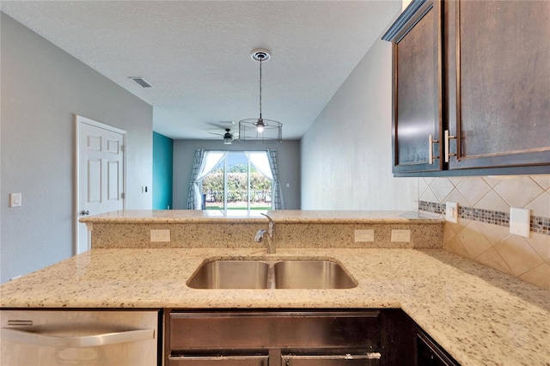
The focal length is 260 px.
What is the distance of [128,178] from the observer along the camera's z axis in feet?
12.3

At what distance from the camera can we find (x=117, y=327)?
0.86 metres

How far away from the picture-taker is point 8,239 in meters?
1.99

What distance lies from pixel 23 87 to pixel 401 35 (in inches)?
109

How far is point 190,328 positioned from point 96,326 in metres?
0.30

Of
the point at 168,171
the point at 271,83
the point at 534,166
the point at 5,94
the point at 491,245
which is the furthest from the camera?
the point at 168,171

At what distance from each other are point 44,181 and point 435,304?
2992mm

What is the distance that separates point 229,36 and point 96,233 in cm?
178

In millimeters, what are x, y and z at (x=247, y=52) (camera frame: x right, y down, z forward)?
(-254, -1220, 2447)

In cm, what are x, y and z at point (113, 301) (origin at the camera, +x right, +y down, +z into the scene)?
(-52, 39, 85)

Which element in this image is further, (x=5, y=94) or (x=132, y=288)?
(x=5, y=94)

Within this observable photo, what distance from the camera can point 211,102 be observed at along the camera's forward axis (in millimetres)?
4043

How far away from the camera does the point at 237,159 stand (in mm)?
7902

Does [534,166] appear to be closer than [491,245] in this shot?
Yes

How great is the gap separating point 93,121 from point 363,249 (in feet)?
10.2

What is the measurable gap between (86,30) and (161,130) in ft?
14.0

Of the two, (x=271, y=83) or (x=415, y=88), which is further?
(x=271, y=83)

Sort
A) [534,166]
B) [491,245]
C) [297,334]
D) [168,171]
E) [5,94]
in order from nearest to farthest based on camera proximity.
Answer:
1. [534,166]
2. [297,334]
3. [491,245]
4. [5,94]
5. [168,171]

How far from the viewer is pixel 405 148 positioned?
48.4 inches

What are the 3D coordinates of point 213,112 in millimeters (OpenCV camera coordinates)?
(-1078, -1244, 4582)

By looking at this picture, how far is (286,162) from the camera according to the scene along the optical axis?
7.81 m

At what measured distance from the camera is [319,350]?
88cm

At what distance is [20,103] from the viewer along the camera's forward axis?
2086 millimetres
